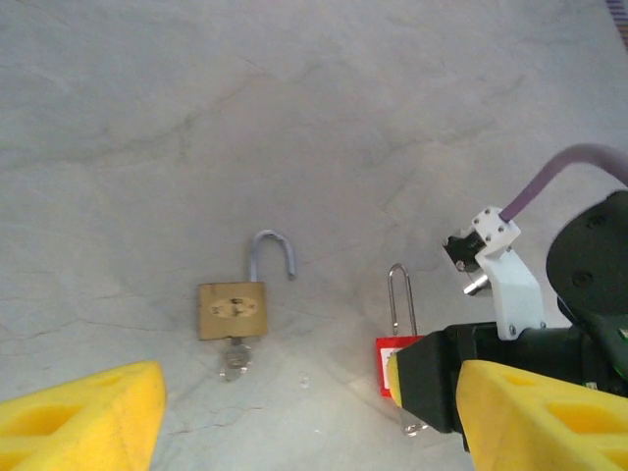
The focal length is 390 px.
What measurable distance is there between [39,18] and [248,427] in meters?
0.35

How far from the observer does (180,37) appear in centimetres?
33.9

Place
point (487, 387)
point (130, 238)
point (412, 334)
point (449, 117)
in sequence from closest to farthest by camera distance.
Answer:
point (487, 387) → point (130, 238) → point (412, 334) → point (449, 117)

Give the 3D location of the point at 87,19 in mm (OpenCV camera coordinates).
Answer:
(-183, -180, 316)

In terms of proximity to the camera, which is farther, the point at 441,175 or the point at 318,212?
the point at 441,175

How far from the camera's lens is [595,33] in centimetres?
56.4

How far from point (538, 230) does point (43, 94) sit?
0.48m

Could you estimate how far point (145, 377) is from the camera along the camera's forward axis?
0.08 metres

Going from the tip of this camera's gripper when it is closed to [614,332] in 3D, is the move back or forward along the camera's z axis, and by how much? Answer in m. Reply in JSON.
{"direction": "forward", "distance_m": 0.035}

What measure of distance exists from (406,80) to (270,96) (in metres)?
0.16

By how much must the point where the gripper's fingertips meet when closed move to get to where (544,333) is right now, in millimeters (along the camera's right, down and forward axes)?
(127, 17, 114)

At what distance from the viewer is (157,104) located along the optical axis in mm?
314

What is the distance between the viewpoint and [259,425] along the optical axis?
27.1cm

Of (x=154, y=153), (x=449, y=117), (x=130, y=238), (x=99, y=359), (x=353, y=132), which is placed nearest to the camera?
(x=99, y=359)

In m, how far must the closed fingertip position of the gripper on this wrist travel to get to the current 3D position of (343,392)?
0.22

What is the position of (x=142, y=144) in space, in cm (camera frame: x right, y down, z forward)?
(-13.0, -7.2, 30.1)

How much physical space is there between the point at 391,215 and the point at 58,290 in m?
0.27

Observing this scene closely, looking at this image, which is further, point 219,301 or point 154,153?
point 154,153

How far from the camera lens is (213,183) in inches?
12.23

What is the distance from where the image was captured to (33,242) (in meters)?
0.26

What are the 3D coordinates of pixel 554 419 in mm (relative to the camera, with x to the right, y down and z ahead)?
(41, 31, 64)

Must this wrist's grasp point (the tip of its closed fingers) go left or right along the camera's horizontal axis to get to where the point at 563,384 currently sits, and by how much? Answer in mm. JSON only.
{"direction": "right", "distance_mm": 51}

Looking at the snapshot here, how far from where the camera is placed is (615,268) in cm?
13.2

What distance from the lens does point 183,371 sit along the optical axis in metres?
0.27

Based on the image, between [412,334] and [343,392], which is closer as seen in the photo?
[343,392]

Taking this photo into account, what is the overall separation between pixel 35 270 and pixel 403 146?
1.072 feet

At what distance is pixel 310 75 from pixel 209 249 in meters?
0.20
